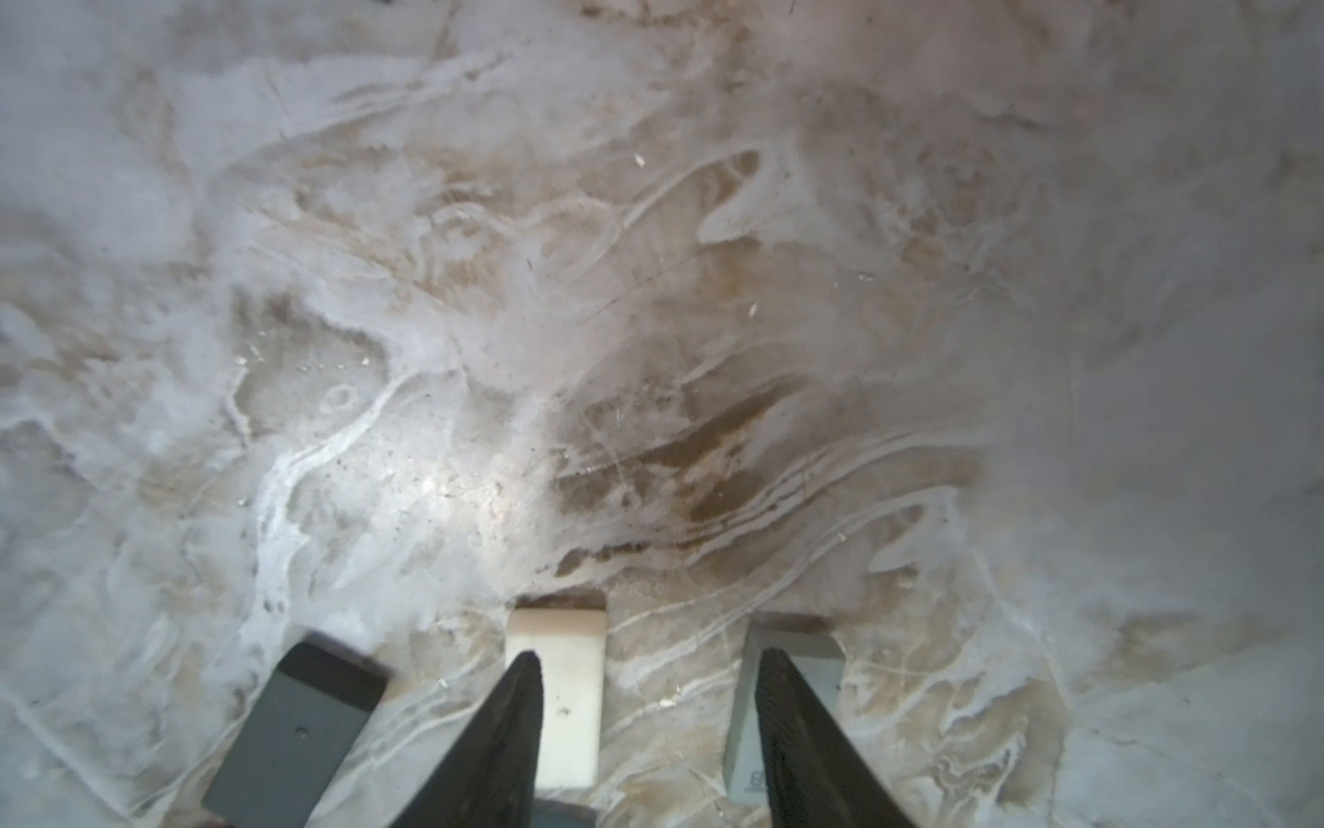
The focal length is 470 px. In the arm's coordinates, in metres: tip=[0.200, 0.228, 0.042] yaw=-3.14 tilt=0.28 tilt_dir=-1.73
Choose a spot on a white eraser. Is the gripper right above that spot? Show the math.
White eraser: at (574, 688)
Spot straight below the gripper: (650, 594)
Error right in the image ~ -0.020 m
Error up in the image ~ -0.019 m
Image right, in the arm's axes = (cos(yaw), sin(yaw)) = (cos(-3.14), sin(-3.14)) = (-1.000, -0.002)
Image up, in the arm's axes = (-sin(yaw), cos(yaw)) = (0.002, -1.000)
Move = error right * image right + error up * image up = -0.020 * (-1.000, -0.002) + (-0.019) * (0.002, -1.000) = (0.020, 0.019) m
New position = tip + move = (0.200, 0.228) + (0.020, 0.019) = (0.220, 0.247) m
Distance to move = sqrt(0.020**2 + 0.019**2) = 0.028 m
Lined up (within 0.02 m)? 0.028 >= 0.02, so no
